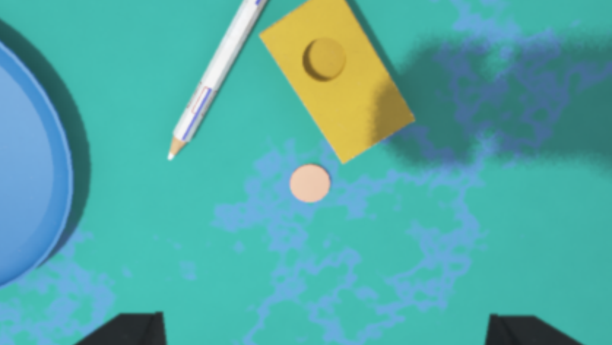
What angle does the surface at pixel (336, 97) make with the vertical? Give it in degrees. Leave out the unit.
90
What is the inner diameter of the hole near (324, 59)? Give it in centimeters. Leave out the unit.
2
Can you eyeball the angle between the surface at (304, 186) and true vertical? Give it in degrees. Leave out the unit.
90
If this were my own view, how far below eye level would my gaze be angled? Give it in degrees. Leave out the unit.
71
